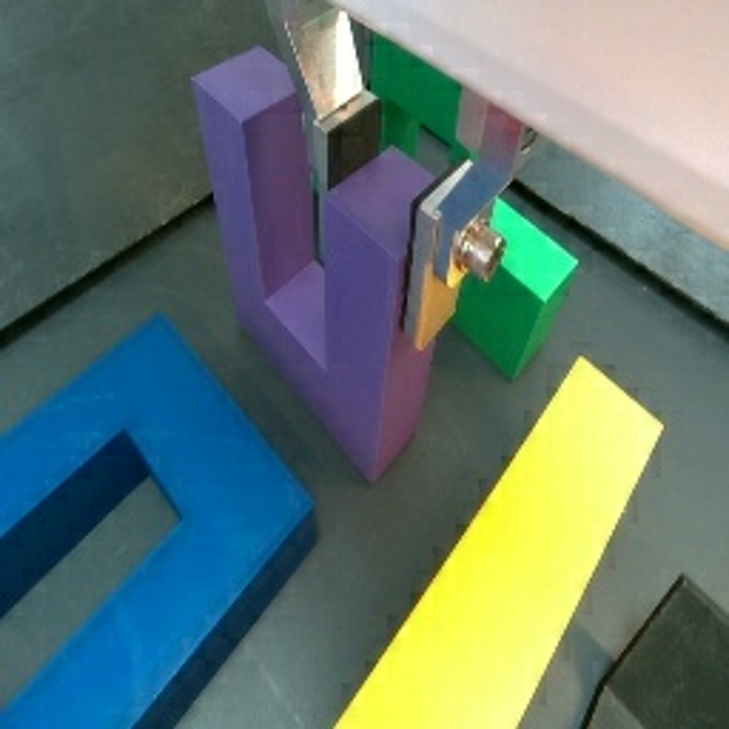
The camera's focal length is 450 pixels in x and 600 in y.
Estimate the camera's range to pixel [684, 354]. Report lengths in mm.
242
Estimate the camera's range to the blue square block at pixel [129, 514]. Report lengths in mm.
187
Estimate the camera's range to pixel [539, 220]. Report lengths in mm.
288
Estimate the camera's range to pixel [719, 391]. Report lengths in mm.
231
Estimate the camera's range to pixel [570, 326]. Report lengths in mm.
248
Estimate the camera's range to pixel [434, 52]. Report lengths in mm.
76
